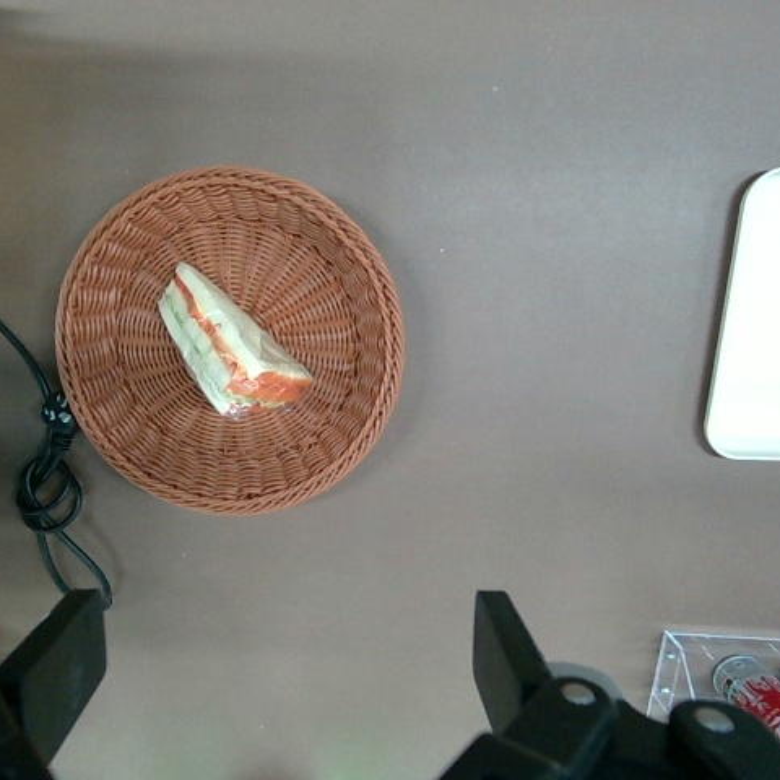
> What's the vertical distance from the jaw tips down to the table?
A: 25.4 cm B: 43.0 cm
B
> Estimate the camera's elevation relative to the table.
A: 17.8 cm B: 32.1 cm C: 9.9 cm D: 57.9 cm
D
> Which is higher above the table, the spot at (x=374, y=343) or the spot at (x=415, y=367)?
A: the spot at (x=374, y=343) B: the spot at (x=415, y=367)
A
